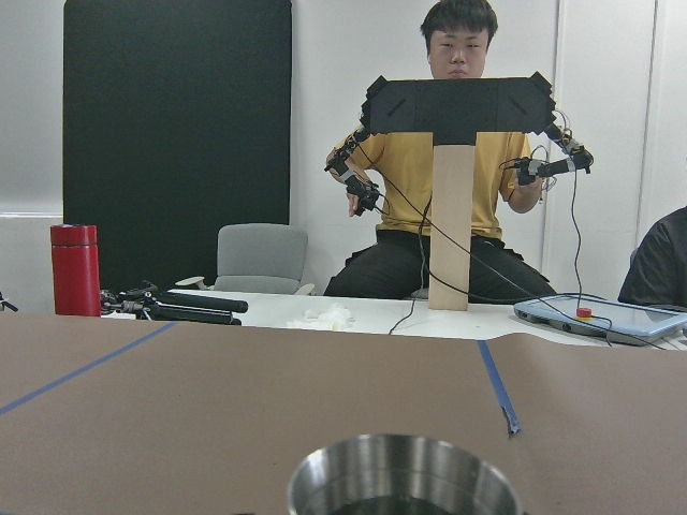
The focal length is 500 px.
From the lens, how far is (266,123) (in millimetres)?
2408

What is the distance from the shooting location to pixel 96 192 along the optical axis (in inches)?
99.27

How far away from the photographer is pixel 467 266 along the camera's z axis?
1201 mm

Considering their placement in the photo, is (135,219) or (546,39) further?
(135,219)

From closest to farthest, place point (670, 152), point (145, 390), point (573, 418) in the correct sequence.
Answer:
point (573, 418)
point (145, 390)
point (670, 152)

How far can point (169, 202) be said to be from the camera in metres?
2.485

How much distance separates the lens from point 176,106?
2.433 metres

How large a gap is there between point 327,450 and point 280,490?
0.207m

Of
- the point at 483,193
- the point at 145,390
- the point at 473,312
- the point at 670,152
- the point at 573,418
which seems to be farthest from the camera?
the point at 670,152

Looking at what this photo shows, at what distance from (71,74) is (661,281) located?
269.3 cm

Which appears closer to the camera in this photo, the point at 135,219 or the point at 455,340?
the point at 455,340

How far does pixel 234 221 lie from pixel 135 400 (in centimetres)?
209.4

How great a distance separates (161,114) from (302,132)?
0.691m

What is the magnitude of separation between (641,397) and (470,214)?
78.2 centimetres

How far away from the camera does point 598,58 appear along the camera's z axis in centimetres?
228.3

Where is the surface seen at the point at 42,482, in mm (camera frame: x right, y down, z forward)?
(-186, 137, 307)

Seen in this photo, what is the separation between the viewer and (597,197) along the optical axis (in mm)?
2372

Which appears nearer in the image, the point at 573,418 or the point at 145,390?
the point at 573,418

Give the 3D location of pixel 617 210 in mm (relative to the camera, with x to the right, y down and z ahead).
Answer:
(1301, -235, 2369)

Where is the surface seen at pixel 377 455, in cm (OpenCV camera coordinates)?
(0.8, 4.9, 12.5)

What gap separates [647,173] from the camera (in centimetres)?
231.6

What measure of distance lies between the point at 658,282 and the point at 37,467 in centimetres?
164.1

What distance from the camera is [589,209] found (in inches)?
93.82
